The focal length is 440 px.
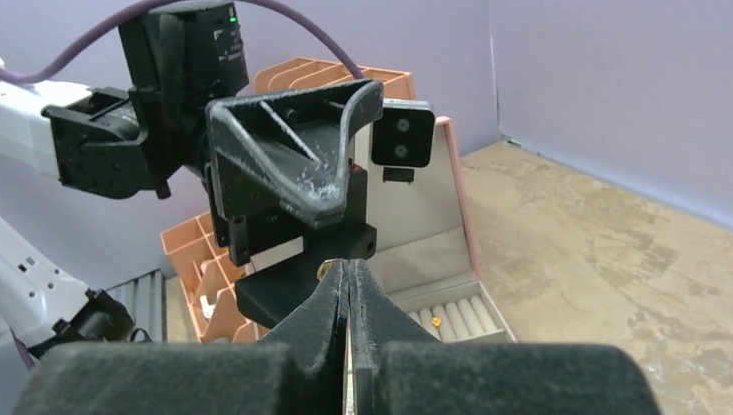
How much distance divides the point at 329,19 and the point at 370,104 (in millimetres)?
549

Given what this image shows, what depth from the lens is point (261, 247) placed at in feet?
0.85

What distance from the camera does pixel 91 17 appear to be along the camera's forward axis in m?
0.59

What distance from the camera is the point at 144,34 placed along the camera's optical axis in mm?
257

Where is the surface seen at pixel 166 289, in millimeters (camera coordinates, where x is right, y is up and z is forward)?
(-340, -139, 719)

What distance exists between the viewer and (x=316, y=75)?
0.57 metres

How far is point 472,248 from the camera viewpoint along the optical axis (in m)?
0.45

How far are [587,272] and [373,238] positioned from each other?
369 millimetres

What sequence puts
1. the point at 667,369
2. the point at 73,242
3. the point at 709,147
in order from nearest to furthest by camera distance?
the point at 667,369 → the point at 709,147 → the point at 73,242

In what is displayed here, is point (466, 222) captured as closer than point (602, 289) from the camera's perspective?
Yes

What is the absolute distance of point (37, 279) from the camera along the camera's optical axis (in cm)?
40.7

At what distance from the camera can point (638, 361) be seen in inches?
16.52

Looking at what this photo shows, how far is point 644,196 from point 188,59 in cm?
64.6

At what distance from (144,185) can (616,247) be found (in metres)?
0.55

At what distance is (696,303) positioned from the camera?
46.4cm

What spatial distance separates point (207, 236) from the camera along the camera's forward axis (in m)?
0.65

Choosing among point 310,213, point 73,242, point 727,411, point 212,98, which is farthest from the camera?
point 73,242

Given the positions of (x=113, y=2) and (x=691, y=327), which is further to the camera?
(x=113, y=2)

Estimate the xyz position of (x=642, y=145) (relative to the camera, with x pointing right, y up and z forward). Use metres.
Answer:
(0.404, 0.090, 0.648)

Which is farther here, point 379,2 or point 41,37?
point 379,2

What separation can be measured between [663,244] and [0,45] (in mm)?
900

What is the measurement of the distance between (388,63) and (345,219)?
580 millimetres

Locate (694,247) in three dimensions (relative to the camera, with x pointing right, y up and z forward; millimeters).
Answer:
(399, -49, 534)
